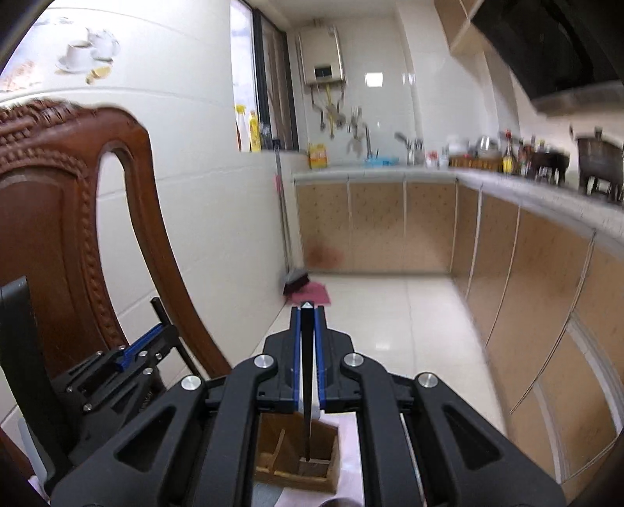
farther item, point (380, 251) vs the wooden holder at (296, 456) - point (380, 251)
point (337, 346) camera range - 92 mm
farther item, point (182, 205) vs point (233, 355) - point (233, 355)
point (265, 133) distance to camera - 1344 mm
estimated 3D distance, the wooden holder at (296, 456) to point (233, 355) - 823 mm
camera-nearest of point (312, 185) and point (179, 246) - point (179, 246)
